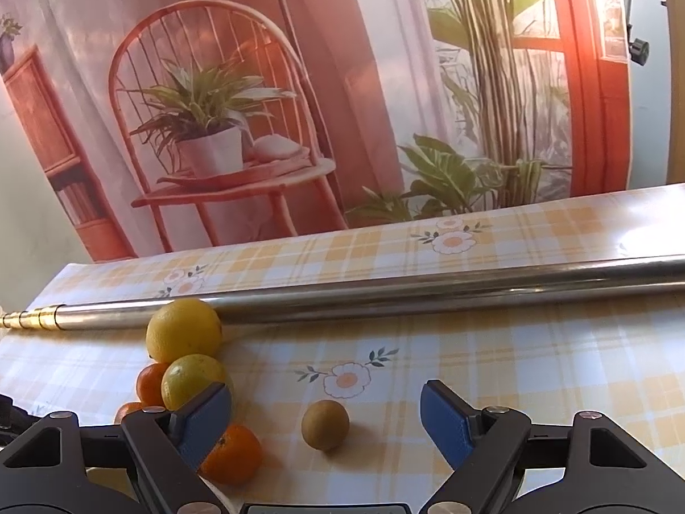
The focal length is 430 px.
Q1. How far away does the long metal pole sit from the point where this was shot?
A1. 28 cm

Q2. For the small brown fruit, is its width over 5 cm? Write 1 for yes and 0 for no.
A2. 0

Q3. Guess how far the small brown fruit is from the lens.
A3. 22 cm

